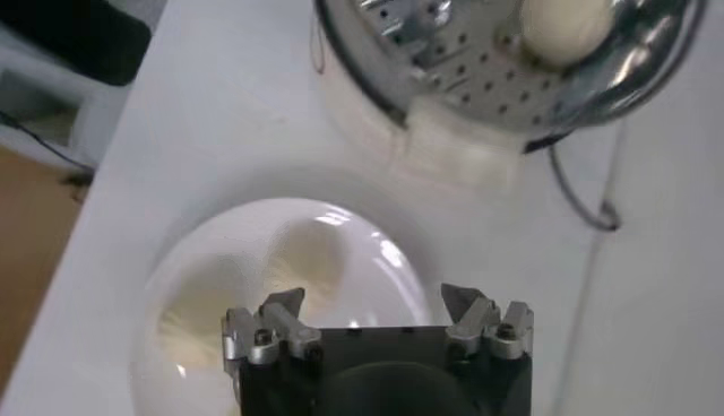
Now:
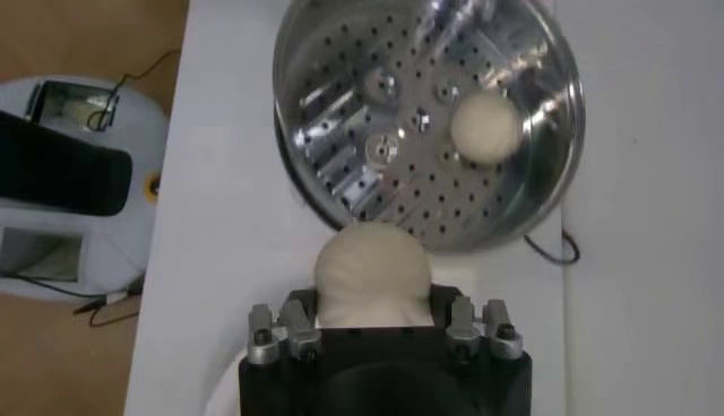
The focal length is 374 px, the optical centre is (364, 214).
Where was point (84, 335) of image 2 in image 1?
[65, 209]
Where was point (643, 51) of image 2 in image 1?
out of view
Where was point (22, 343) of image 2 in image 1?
[4, 199]
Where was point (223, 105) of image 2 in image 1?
out of view
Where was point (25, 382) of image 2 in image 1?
[0, 239]
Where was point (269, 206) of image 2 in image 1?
[282, 73]
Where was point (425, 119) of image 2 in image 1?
out of view
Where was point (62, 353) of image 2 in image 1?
[42, 221]
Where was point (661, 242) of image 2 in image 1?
[710, 242]
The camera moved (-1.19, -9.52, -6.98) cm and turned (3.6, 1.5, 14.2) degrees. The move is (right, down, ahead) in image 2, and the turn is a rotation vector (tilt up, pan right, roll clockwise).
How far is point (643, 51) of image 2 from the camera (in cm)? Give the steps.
Same point in image 1: out of view, so can't triangulate
Estimated depth ≈ 67.5 cm
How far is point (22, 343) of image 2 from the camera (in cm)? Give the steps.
Same point in image 1: (4, 199)
Lens distortion: small
Corrected for the turn = (4, 199) rotated by (-3.6, -1.5, -14.2) degrees = (-7, 315)
Parallax in x = -7 − 22 = -29 px
Pixels from centre = -7 − 364 = -371 px
Depth = (focal length × move right − pixels from centre × move ahead) / parallax = (374 × (-1.19) − (-371) × (-6.98)) / (-29) = (-445.06 − 2589.58) / (-29) = -3034.64 / (-29) = 104.6 cm
